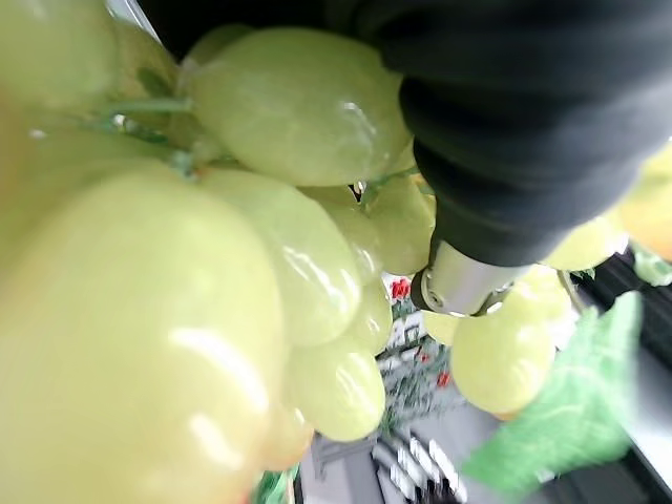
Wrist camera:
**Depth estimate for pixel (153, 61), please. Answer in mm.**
76mm

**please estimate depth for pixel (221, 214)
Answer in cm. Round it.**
6cm

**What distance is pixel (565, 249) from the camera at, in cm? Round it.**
11cm

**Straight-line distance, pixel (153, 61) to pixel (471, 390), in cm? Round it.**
15cm

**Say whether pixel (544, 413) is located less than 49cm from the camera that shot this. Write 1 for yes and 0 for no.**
1

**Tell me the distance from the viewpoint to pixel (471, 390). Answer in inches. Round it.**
5in

